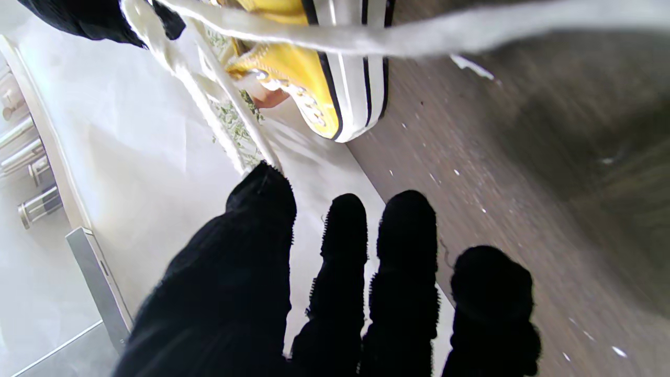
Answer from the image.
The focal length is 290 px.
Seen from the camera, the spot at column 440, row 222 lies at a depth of 9.2 inches.
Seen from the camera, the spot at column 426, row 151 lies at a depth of 6.6 inches.
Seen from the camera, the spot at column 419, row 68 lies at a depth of 4.7 inches.
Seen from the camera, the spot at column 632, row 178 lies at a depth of 2.4 inches.
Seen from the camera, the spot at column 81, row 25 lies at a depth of 6.2 inches.
